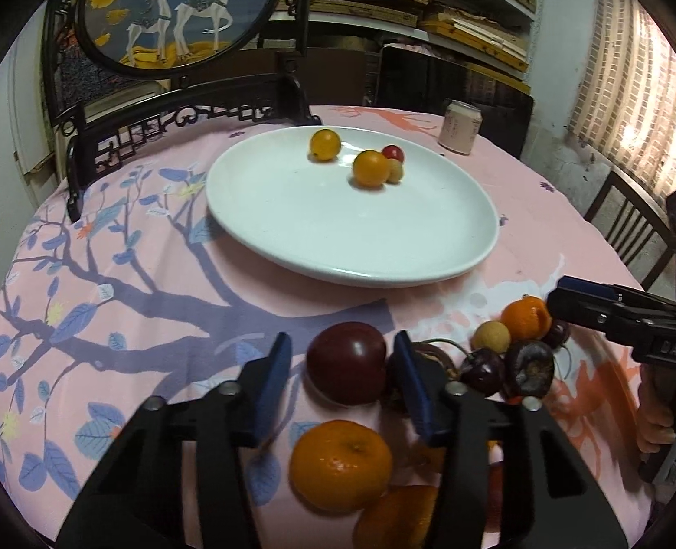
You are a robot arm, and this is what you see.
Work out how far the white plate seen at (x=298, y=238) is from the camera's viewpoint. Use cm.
About 19.0 centimeters.
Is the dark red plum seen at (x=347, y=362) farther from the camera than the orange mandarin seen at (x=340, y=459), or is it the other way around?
The dark red plum.
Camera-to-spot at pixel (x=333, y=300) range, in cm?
About 16.5 centimeters.
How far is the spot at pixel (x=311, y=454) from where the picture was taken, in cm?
About 7.9 centimeters.
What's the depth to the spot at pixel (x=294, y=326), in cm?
About 14.9 centimeters.
